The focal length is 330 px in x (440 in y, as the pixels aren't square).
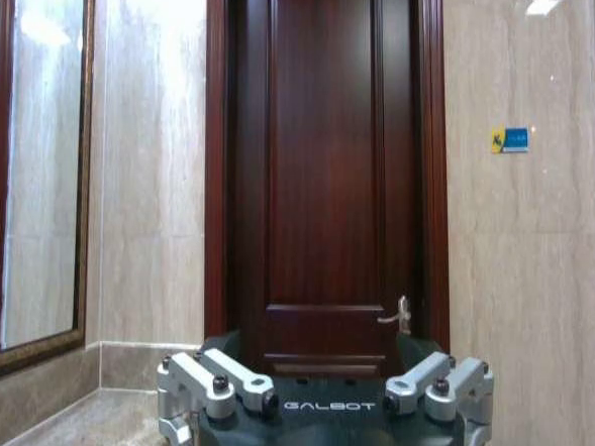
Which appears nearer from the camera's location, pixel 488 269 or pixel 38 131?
pixel 488 269

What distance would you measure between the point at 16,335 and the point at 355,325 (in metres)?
1.160

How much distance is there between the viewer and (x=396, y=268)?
1.170 metres

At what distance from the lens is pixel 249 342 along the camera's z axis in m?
1.185

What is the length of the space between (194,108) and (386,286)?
0.827 meters

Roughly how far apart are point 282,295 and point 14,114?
1078 millimetres

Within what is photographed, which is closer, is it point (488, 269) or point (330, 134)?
point (488, 269)

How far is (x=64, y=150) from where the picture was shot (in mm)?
1189

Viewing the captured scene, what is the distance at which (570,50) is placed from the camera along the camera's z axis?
109.0 centimetres

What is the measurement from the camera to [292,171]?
1.224m

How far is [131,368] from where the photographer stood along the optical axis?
1.100 m

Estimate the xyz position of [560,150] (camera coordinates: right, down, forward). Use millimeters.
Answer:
(863, -178, 1070)

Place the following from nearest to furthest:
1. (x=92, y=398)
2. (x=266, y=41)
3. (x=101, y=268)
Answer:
(x=92, y=398) < (x=101, y=268) < (x=266, y=41)

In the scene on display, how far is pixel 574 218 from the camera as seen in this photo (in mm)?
1052

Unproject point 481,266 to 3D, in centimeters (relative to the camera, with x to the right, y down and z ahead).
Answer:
(59.8, 10.7, 105.9)

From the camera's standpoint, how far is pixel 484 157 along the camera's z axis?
108.4cm

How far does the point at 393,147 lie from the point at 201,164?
686 millimetres

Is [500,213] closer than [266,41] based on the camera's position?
Yes

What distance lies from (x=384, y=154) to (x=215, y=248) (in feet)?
2.122

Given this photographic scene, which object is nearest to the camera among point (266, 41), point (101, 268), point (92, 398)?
point (92, 398)

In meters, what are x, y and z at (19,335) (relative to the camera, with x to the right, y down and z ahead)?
(-0.939, 0.286, 1.125)

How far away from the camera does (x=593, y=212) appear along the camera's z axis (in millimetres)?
1050

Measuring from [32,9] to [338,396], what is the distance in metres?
1.605
